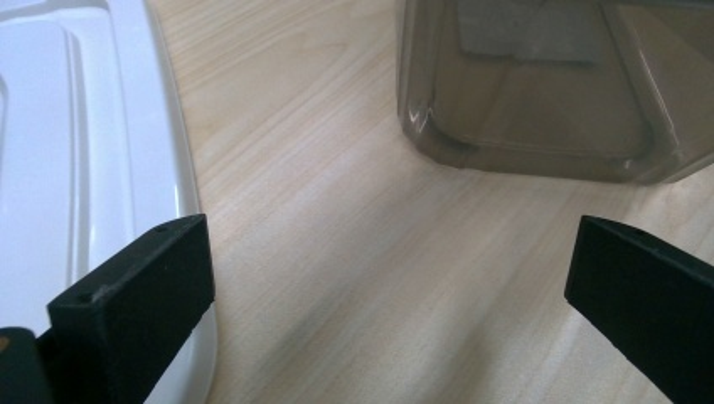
The range from the camera to pixel x=10, y=251 is 13.1 cm.
From the look of it, pixel x=2, y=255 is 13.0 cm from the camera.
Pixel x=344, y=127 has a depth from the camera of 16.8 cm.
The straight-line distance between pixel x=411, y=169 and pixel x=570, y=100 is 9.4 cm.
The scene depth at pixel x=570, y=100 is 18.2 cm.
The 3D distance between pixel x=236, y=369 and pixel x=10, y=251 comes to 9.4 cm.
The range from the camera to pixel x=236, y=369 is 12.0 cm.
